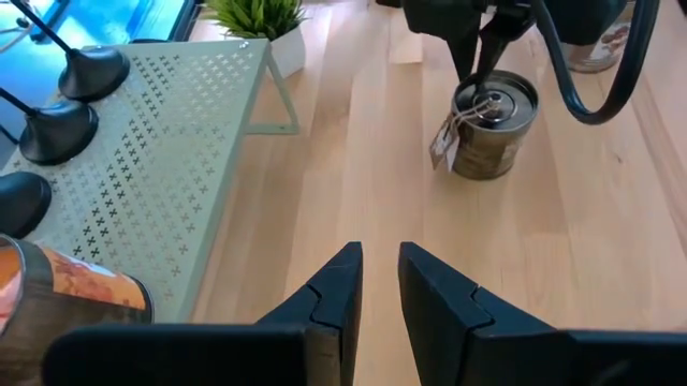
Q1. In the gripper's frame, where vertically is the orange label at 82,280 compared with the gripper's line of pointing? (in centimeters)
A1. down 4.8

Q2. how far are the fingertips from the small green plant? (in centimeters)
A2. 39.3

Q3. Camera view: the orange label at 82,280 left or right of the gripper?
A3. left

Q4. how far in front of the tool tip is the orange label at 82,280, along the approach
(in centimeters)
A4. 5.9

